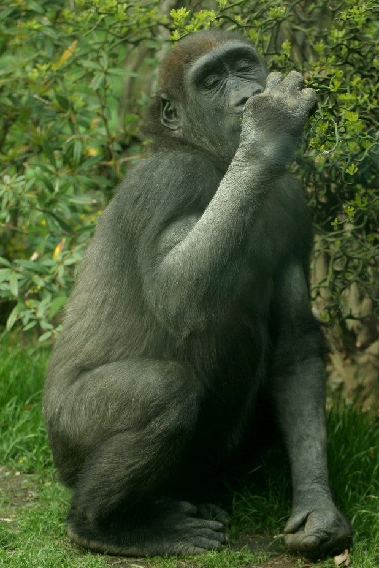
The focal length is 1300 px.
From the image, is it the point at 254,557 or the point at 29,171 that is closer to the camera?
the point at 254,557

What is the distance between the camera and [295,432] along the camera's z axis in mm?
7357

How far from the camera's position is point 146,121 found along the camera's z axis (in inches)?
315

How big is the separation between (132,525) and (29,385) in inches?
134

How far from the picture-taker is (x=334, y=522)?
21.7ft

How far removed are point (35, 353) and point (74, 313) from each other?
417 centimetres

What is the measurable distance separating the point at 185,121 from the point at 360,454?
234cm

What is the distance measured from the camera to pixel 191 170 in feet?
22.2

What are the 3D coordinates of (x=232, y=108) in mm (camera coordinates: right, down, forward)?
(229, -944, 6973)

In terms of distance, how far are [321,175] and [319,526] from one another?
290cm

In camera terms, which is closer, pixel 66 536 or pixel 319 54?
pixel 66 536

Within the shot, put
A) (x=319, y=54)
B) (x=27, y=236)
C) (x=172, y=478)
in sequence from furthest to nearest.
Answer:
(x=27, y=236) → (x=319, y=54) → (x=172, y=478)

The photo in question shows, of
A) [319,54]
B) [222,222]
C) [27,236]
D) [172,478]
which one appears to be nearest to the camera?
[222,222]

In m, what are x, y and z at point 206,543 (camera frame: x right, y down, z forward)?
(0.09, 1.37, 6.84)

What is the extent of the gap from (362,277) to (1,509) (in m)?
2.99

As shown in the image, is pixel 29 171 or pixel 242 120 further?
pixel 29 171

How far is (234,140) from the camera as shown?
704 centimetres

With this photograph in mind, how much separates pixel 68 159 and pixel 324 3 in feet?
9.63

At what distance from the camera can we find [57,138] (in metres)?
11.3

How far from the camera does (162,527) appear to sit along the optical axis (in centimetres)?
698

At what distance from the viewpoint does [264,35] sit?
905 centimetres

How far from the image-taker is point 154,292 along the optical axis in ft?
21.2

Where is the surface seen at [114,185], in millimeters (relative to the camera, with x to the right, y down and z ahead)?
(-647, -845, 11198)
